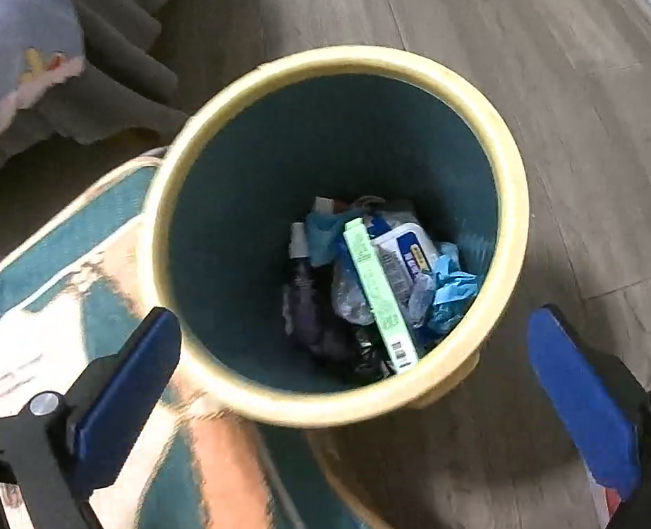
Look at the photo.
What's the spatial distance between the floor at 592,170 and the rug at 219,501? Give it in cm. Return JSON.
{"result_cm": 53.5}

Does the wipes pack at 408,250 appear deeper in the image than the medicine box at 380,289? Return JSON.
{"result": true}

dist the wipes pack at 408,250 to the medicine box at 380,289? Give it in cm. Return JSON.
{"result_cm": 9.3}

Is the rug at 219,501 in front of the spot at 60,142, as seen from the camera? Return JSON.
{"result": true}

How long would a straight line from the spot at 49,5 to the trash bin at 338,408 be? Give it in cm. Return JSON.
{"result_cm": 48.7}

